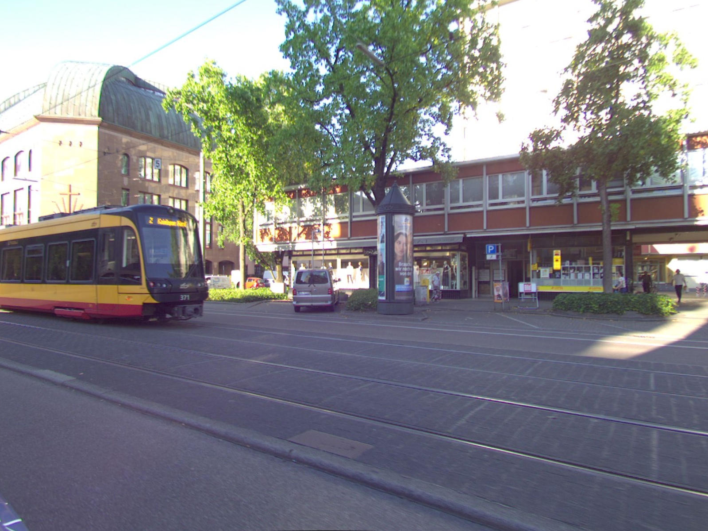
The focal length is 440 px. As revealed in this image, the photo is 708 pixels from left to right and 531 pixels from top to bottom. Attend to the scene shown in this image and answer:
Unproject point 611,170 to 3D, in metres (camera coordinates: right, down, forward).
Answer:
(10.63, -3.84, 18.99)

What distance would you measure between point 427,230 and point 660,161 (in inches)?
472

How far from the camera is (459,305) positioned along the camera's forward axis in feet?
79.7

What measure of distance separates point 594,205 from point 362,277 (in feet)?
51.0

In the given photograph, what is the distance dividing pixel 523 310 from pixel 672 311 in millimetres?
5261

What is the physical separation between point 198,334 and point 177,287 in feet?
4.14

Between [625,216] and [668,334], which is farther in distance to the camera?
[625,216]

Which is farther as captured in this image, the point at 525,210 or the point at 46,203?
the point at 46,203

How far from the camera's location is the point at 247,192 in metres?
27.9

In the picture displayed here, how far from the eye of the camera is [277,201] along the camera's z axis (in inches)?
1145

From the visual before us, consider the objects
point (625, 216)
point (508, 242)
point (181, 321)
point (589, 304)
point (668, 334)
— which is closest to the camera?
point (181, 321)

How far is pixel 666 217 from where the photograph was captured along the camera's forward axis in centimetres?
2157

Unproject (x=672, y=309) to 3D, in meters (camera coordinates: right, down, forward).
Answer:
(11.95, 1.63, 17.41)

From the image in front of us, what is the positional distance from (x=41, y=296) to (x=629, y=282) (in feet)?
81.1

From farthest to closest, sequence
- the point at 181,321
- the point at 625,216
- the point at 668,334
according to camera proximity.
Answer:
1. the point at 625,216
2. the point at 668,334
3. the point at 181,321

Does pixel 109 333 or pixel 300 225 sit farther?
pixel 300 225

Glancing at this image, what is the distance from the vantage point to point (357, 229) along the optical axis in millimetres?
29884

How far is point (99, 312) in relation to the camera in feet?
41.3

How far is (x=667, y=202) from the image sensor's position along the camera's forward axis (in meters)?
21.5

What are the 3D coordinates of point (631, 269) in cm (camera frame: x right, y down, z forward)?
(1433, 18, 2382)

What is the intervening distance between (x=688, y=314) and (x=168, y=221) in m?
19.1

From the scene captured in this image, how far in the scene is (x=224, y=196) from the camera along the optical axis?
31039 millimetres

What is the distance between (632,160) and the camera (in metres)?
17.4
